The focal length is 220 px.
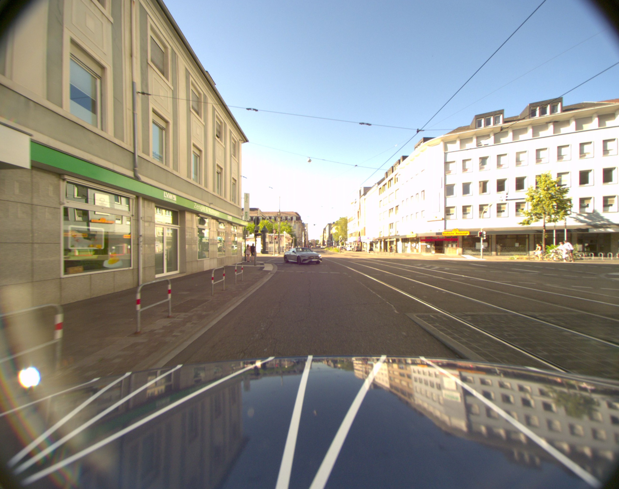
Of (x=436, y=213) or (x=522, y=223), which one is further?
(x=436, y=213)

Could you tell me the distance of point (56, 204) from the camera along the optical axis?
534 centimetres

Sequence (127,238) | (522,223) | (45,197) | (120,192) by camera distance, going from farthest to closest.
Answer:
(522,223), (127,238), (120,192), (45,197)

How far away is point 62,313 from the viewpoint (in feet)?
17.4

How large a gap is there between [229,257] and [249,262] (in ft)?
16.5

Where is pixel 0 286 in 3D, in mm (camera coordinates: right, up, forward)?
(-6257, -794, 4388)

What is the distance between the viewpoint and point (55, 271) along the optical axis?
5.33m

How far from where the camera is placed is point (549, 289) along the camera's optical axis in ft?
25.0

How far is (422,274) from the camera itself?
37.4ft

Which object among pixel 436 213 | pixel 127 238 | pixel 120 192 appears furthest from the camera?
pixel 436 213

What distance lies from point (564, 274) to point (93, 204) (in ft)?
71.5

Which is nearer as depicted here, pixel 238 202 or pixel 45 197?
pixel 45 197

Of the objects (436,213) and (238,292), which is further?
(436,213)

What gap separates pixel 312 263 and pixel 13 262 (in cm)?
1383

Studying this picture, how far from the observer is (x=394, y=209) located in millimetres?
45358

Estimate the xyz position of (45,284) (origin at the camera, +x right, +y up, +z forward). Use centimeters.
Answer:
(-626, -89, 513)

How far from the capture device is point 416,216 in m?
35.1

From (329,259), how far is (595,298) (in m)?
18.6

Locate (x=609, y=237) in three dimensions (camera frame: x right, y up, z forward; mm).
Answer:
(33240, 1000, 24165)

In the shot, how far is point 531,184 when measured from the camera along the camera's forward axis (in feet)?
85.6

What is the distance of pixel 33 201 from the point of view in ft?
16.2

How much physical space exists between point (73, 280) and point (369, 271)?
12081 millimetres

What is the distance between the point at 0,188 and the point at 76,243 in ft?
7.58
